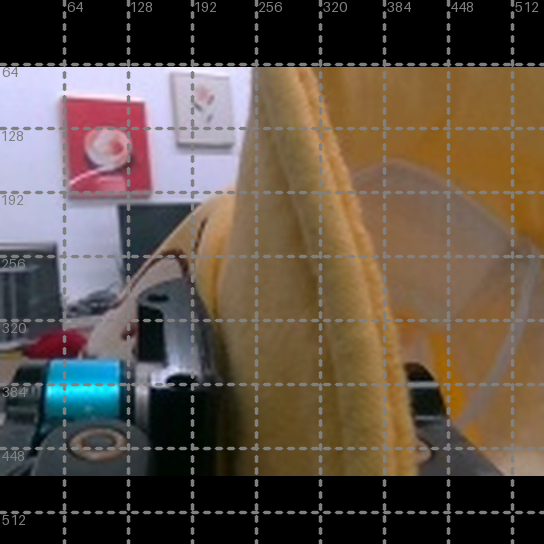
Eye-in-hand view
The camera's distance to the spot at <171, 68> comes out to 3.94 m.
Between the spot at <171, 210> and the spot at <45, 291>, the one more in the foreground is the spot at <45, 291>.
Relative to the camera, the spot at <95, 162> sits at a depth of 3.58 m.
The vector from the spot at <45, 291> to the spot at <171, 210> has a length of 1.81 m.
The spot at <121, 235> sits 3.46 m from the camera.
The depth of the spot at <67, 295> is 3.35 m.
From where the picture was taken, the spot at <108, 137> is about 3.64 m away.
